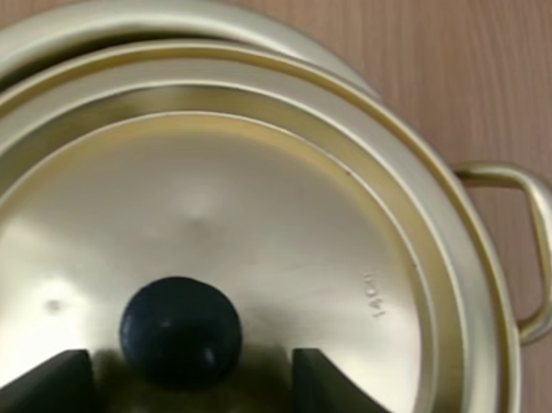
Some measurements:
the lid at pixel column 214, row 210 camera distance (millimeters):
139
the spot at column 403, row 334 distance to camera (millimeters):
140
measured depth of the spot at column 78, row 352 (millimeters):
114
